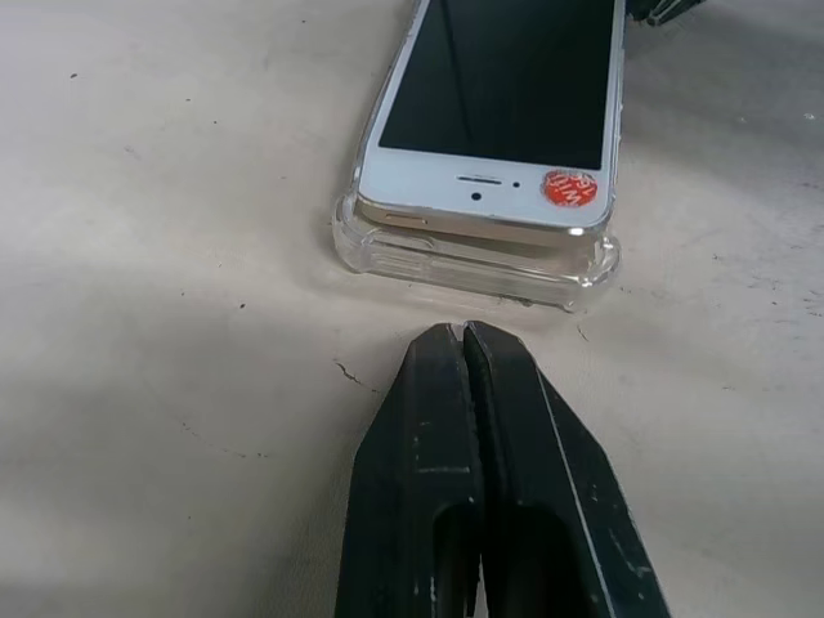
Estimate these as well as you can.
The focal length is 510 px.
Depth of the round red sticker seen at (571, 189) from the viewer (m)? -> 0.106 m
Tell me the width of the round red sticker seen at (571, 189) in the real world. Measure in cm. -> 1.1 cm
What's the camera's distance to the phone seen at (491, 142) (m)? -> 0.114 m
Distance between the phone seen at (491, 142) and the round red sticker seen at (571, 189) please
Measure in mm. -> 22 mm
